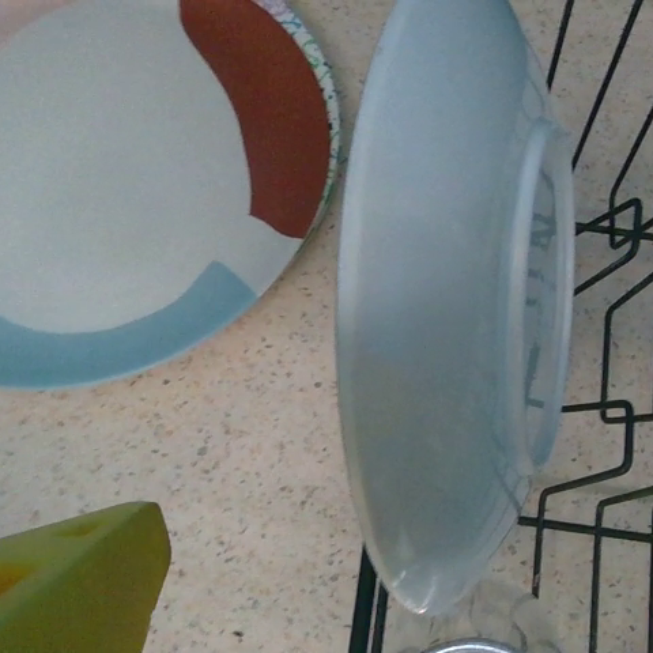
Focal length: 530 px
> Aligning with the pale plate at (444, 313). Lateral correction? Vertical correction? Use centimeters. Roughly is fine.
right: 1; up: 3
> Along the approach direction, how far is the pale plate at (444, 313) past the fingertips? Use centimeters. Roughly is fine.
3
